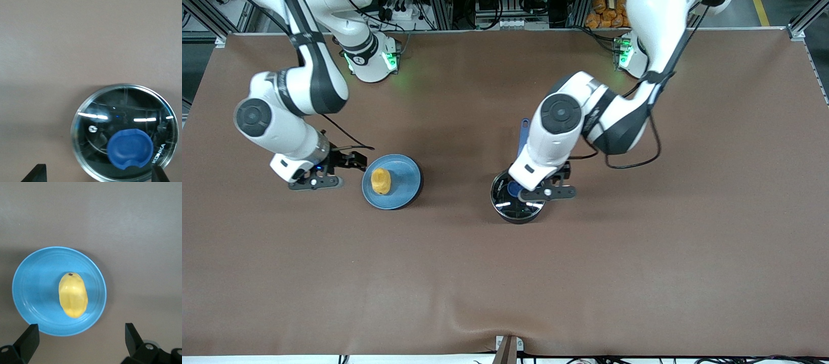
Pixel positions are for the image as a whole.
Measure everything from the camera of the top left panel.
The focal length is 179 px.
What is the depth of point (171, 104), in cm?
36.6
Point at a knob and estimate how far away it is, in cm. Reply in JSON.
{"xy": [130, 149], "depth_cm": 24.1}
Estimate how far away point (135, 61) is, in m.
0.347
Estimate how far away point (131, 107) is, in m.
0.329
